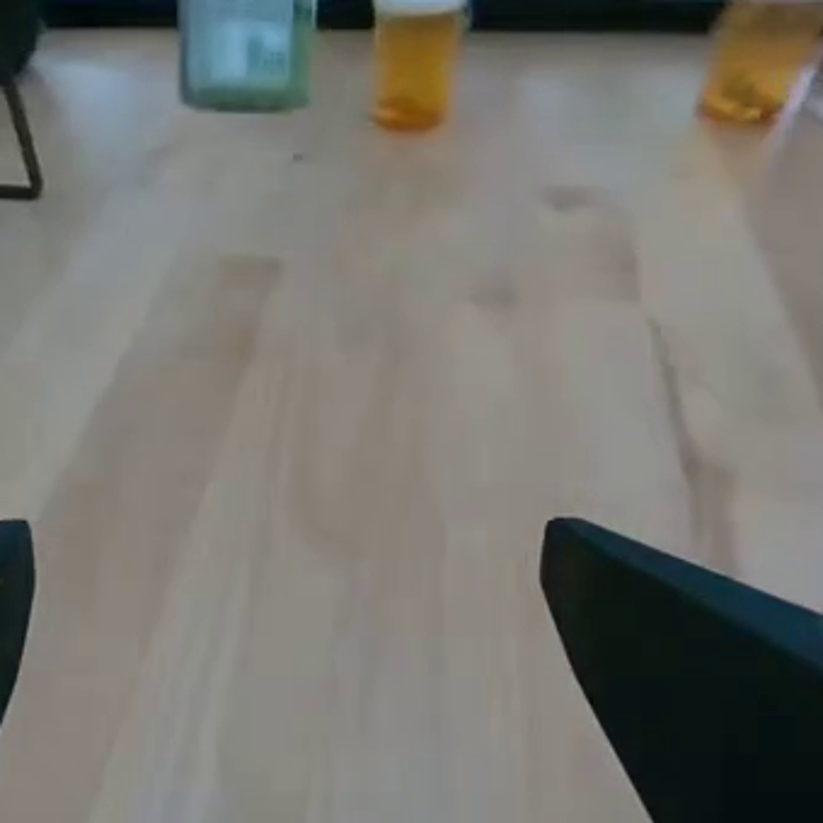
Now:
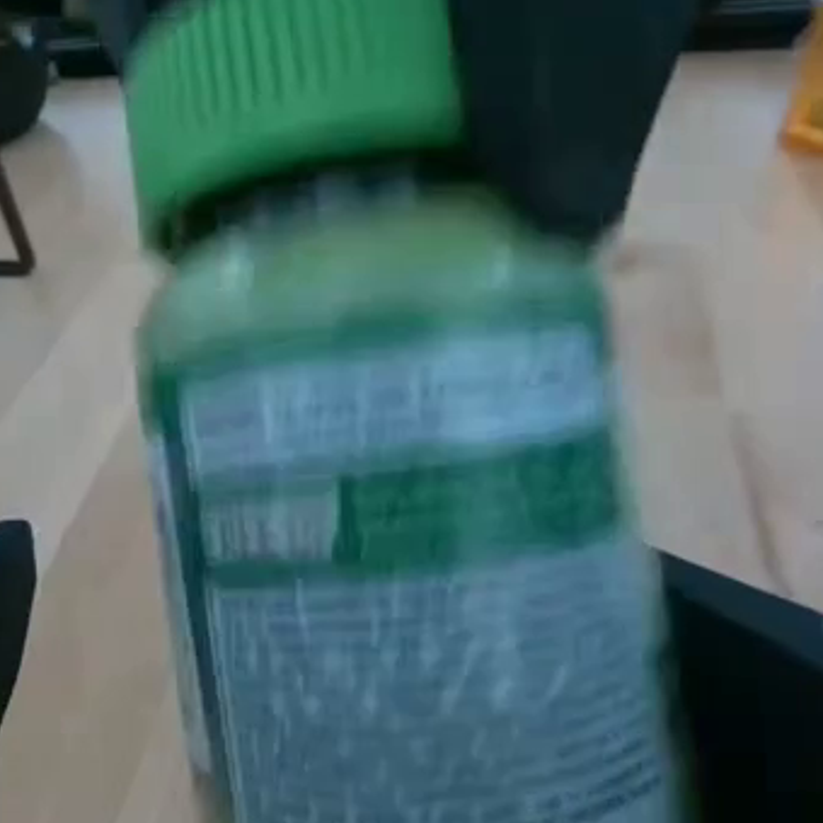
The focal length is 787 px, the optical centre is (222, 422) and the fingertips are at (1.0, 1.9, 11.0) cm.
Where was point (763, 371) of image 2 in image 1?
[674, 287]
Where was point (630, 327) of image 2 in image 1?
[567, 251]
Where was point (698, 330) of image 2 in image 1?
[624, 254]
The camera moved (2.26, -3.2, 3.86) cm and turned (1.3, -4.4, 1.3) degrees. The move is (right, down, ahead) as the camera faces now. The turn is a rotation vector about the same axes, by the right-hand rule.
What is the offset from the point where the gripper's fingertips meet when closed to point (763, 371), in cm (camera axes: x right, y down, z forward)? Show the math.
In image 1: (674, 287)
Lens distortion: small
Without the rotation = (674, 287) rotated by (-1.3, 4.4, -1.3) degrees = (753, 288)
Disparity in y = 288 - 371 = -83 px
Pixels from centre = 288 - 422 = -134 px
Depth = (focal length * move down - pixels from centre * move ahead) / disparity = (787 * (-3.2) - (-134) * 3.86) / (-83) = (-2518.4 - (-517.24)) / (-83) = -2001.16 / (-83) = 24.1 cm
Right of the camera ~ 16.8 cm
Down from the camera ~ -1.6 cm
From the fingertips = (right, down, depth) - fingertips = (16.8, -1.6, 24.1) - (1.0, 1.9, 11.0) = (15.8, -3.5, 13.1) cm
Between the fingers? no
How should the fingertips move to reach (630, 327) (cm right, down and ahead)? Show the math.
In image 1: (567, 251)
Lens distortion: small
Without the rotation = (567, 251) rotated by (-1.3, 4.4, -1.3) degrees = (636, 255)
Disparity in y = 255 - 327 = -72 px
Pixels from centre = 255 - 422 = -167 px
Depth = (focal length * move down - pixels from centre * move ahead) / disparity = (787 * (-3.2) - (-167) * 3.86) / (-72) = (-2518.4 - (-644.62)) / (-72) = -1873.78 / (-72) = 26.0 cm
Right of the camera ~ 13.6 cm
Down from the camera ~ -3.2 cm
From the fingertips = (right, down, depth) - fingertips = (13.6, -3.2, 26.0) - (1.0, 1.9, 11.0) = (12.6, -5.1, 15.0) cm
Between the fingers? no
